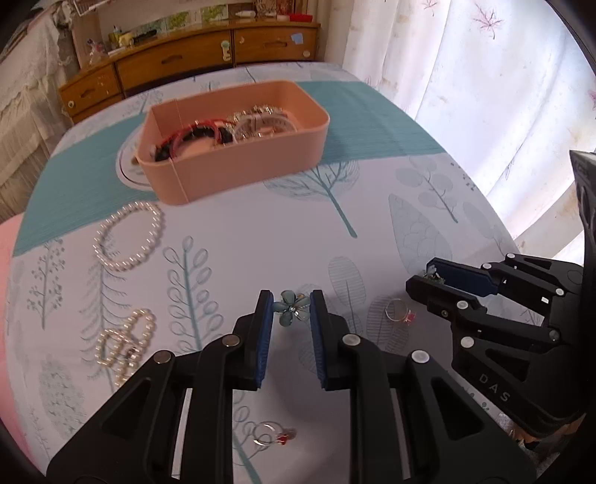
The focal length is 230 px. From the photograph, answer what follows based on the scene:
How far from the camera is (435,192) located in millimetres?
211

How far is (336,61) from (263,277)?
0.799 metres

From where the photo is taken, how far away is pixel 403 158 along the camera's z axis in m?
0.238

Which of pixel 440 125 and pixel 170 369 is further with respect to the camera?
pixel 440 125

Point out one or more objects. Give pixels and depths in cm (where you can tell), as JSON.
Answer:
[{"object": "looped pearl string", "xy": [125, 344]}, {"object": "pink box", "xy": [242, 160], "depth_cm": 17.4}, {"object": "red stone", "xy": [399, 312], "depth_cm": 14.5}, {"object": "pearl bracelet", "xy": [129, 235]}, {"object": "white watch", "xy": [261, 124], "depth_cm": 22.2}, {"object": "blue flower earring", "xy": [291, 312], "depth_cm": 14.1}]

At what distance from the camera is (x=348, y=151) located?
234 mm

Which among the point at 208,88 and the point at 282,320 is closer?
the point at 282,320

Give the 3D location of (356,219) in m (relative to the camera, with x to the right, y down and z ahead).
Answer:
(0.053, -0.012, 0.186)

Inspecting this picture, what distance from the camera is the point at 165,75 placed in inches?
25.67

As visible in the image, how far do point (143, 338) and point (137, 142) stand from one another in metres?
0.252

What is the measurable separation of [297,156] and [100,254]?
202mm

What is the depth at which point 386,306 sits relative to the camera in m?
0.147

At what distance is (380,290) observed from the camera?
0.503 ft

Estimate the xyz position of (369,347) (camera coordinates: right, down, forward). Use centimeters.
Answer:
(2.8, 4.1, 7.2)

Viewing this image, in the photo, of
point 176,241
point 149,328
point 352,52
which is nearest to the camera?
point 149,328

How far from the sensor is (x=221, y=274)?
0.507 feet

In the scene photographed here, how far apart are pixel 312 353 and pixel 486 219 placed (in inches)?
9.63

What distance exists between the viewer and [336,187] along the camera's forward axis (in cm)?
20.4
